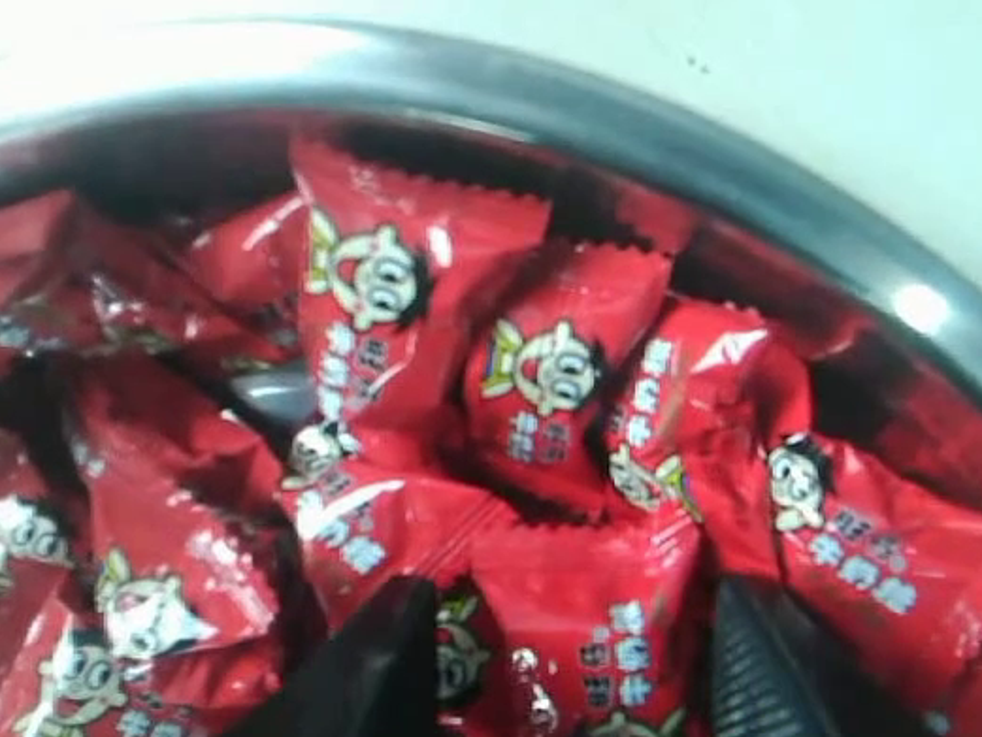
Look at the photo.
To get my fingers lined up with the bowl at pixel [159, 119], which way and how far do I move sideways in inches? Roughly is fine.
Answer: 2 in to the left.
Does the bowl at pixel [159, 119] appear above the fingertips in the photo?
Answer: Yes.
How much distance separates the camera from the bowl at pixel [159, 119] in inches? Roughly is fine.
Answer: Approximately 4 in.
